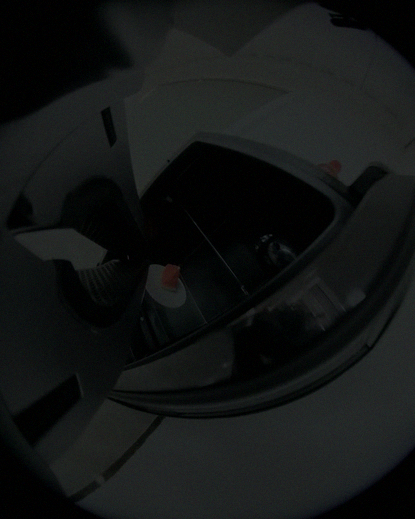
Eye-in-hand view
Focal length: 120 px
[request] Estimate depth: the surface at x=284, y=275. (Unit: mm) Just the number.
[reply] 100
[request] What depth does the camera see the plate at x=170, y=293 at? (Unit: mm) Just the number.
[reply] 353
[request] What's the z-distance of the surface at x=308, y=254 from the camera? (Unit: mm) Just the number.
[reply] 89
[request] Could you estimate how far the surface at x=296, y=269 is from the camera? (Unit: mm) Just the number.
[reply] 94
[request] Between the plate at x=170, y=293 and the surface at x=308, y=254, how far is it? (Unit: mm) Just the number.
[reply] 351
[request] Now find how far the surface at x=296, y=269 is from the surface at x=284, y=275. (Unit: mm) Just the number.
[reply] 12
